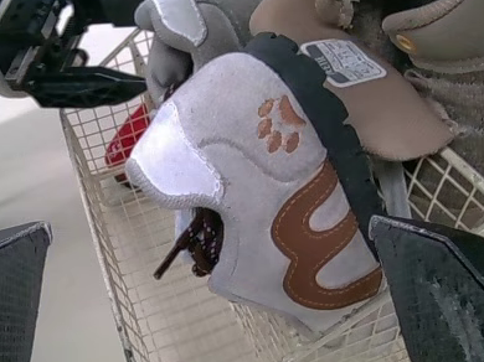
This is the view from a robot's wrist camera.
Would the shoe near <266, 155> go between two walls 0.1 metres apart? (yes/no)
Yes
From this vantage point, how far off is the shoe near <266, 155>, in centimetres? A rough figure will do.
15 centimetres
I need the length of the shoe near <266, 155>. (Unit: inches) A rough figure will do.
4 inches
